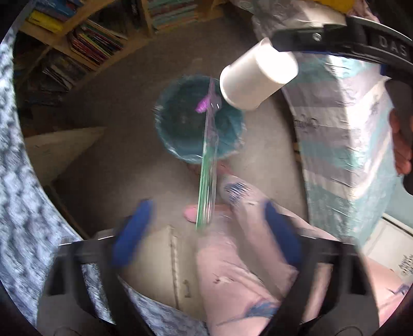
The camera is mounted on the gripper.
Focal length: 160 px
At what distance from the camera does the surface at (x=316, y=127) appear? It's 0.516 meters away.
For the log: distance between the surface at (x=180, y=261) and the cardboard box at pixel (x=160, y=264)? Somewhere around 0.081 meters.
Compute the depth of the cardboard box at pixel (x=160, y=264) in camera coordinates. Close to 0.511 meters.
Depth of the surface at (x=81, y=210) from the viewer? 0.632 meters or so.
